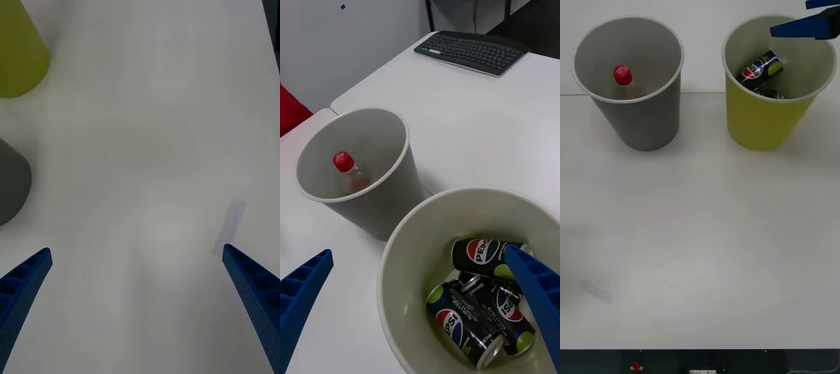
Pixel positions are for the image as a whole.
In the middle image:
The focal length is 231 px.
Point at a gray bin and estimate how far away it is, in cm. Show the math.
Position in the image: (387, 196)
Endpoints: (339, 214), (398, 116)
Apparent size = sqrt((398 - 339)^2 + (214 - 116)^2) = 114 px
Physical size ≈ 19.6 cm
Depth = focal length * physical size / apparent size = 231 * 19.6 / 114 = 39.7 cm
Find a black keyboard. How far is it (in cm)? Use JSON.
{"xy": [473, 51], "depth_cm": 83.9}
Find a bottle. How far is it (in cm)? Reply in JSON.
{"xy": [349, 172], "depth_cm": 41.5}
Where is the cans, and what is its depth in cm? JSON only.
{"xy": [481, 252], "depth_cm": 31.6}
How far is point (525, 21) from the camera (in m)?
2.095
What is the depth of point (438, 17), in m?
1.969
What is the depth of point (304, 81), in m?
1.634
